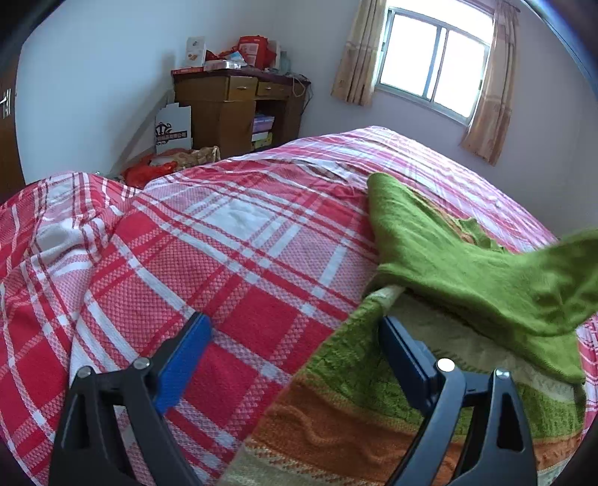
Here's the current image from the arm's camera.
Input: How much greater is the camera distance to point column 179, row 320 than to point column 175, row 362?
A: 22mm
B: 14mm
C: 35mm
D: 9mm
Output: C: 35mm
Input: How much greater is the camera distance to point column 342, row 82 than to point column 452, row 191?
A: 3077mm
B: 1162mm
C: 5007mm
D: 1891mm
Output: B: 1162mm
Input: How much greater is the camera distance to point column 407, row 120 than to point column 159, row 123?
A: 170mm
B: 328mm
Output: B: 328mm
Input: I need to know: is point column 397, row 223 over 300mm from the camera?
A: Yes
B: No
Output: B: No
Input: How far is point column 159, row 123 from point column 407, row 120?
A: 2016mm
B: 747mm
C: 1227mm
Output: A: 2016mm
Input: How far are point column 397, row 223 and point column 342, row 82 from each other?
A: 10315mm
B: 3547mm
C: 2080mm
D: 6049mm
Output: C: 2080mm
